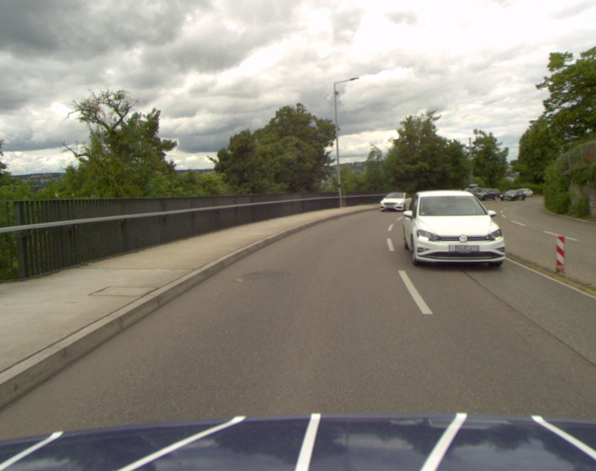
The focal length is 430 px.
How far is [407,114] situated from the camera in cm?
6257

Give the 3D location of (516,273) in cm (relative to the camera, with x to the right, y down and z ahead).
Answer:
(441, 76, 857)

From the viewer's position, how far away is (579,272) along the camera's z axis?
341 inches

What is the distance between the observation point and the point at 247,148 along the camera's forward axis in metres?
26.7

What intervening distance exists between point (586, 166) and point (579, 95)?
66.7 feet

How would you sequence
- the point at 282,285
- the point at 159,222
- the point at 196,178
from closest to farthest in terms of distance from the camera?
the point at 282,285 → the point at 159,222 → the point at 196,178

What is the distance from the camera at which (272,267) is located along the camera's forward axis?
9.90 metres

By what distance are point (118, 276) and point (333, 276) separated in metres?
4.12

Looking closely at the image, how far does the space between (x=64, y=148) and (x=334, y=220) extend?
13.7 meters

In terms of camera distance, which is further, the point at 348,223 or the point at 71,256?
the point at 348,223

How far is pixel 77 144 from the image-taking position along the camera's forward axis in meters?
15.5

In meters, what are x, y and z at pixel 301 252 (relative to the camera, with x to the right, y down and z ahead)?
(0.13, 0.45, 12.14)

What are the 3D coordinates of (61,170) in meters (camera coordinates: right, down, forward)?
(-8.53, -2.38, 15.88)

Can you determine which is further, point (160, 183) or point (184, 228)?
point (160, 183)

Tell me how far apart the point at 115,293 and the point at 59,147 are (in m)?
11.0

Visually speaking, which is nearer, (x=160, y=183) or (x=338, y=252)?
(x=338, y=252)

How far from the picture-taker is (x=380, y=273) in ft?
29.6

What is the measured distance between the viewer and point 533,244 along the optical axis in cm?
1316

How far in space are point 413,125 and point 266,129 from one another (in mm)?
34021

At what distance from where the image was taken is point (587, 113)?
119 ft

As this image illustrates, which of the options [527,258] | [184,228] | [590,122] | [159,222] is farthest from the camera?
[590,122]

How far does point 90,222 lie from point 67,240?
689mm

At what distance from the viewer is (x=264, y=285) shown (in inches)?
318
